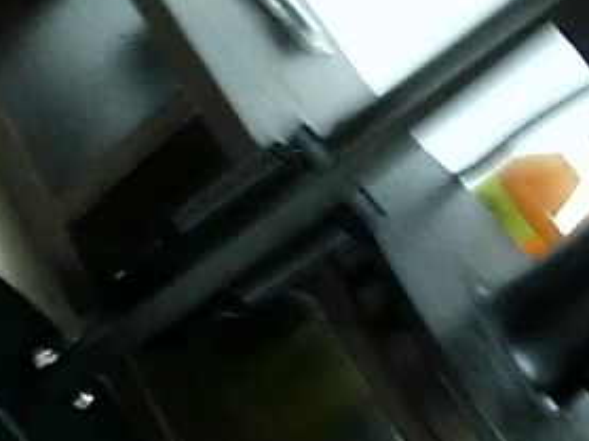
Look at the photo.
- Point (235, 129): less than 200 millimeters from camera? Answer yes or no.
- no
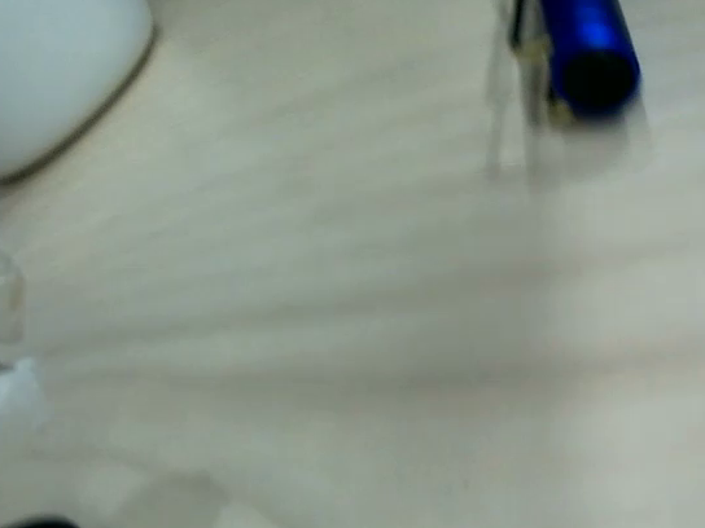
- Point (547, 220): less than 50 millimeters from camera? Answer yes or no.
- no
